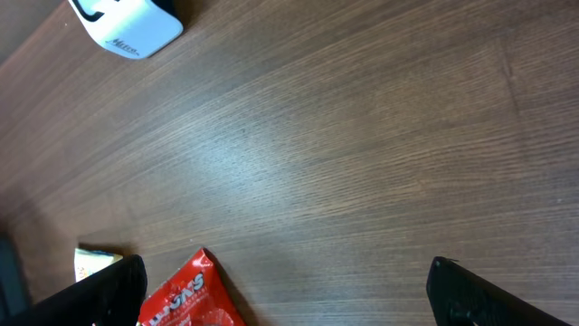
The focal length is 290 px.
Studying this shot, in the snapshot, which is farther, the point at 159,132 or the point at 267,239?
the point at 159,132

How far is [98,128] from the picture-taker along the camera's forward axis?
1.354 feet

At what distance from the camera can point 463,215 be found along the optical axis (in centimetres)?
23.3

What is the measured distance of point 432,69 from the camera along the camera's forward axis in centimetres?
23.1

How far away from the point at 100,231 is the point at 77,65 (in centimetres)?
24.4

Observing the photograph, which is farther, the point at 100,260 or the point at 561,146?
the point at 100,260

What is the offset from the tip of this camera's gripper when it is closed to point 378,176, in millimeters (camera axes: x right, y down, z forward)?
(81, -23, 163)

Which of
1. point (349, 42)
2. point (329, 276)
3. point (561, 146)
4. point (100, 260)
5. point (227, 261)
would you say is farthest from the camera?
point (100, 260)

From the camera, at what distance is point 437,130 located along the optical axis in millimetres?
235

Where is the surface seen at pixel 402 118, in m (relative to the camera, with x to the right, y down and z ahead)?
(0.096, -0.037, 0.245)

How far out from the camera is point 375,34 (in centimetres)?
24.6

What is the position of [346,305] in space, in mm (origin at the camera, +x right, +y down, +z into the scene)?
(58, 139, 284)

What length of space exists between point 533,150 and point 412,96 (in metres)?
0.09

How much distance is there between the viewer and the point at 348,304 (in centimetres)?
28.3

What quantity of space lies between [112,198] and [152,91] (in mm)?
171

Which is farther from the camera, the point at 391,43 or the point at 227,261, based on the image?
the point at 227,261

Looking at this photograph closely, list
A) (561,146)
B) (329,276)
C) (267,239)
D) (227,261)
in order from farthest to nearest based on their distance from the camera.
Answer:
1. (227,261)
2. (267,239)
3. (329,276)
4. (561,146)

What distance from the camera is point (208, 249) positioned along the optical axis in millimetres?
351

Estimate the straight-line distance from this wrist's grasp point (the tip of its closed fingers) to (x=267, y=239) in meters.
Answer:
0.23

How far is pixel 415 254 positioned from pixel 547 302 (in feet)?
0.31

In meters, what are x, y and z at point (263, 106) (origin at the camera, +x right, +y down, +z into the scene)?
(-0.023, -0.057, 0.298)

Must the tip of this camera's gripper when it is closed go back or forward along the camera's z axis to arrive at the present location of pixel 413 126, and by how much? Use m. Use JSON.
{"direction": "forward", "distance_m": 0.147}

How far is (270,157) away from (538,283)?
0.24 m

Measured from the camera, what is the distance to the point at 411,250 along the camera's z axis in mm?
253

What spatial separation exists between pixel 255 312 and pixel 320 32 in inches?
11.94

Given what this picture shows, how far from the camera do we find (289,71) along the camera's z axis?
28.2 cm

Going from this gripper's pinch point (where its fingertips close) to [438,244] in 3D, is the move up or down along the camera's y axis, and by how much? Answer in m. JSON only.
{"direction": "down", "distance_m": 0.033}
